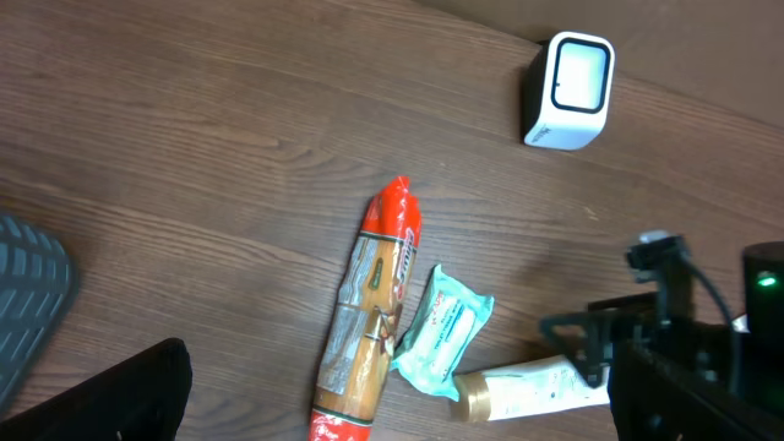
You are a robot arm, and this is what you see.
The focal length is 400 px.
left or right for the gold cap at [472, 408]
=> right
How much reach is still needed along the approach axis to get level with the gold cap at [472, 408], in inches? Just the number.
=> 8.4
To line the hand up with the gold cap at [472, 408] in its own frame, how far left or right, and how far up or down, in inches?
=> 3.2 to the right, then 11.1 down
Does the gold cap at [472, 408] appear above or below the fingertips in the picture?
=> below
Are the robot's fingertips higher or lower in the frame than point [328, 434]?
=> higher
